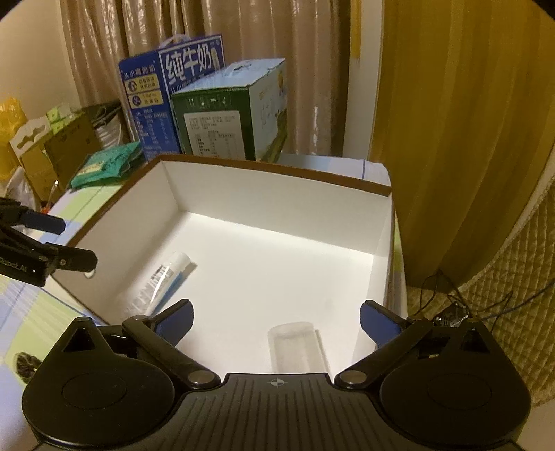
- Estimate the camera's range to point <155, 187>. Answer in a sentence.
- The distance between the lens and point <155, 187> is 0.373 m.
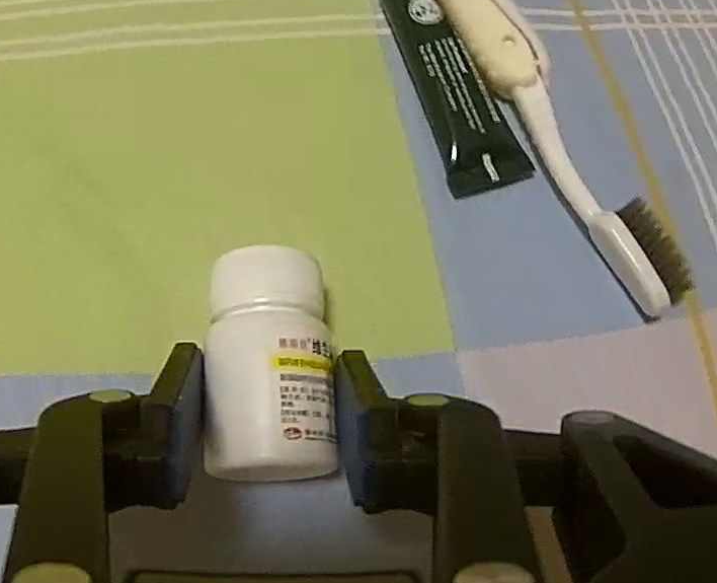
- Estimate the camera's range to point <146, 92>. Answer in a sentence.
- The distance between the lens and point <146, 92> is 0.200 m.
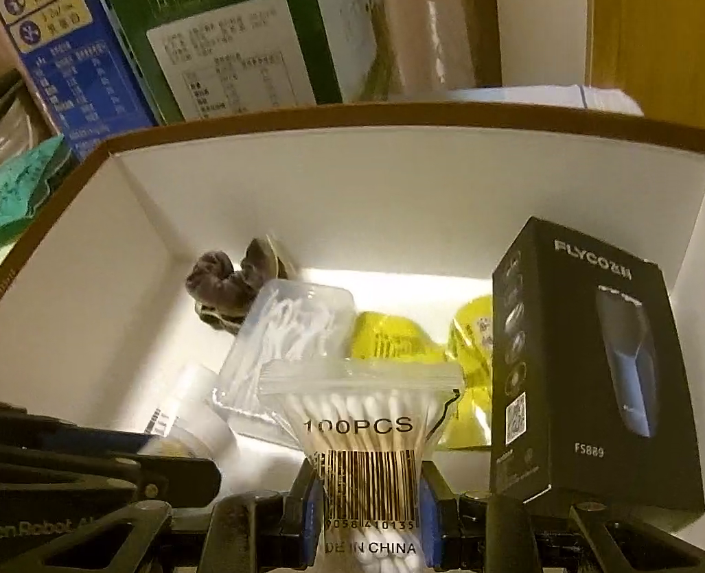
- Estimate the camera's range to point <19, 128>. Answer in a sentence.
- The distance between the lens and point <19, 128> is 1.241 m.
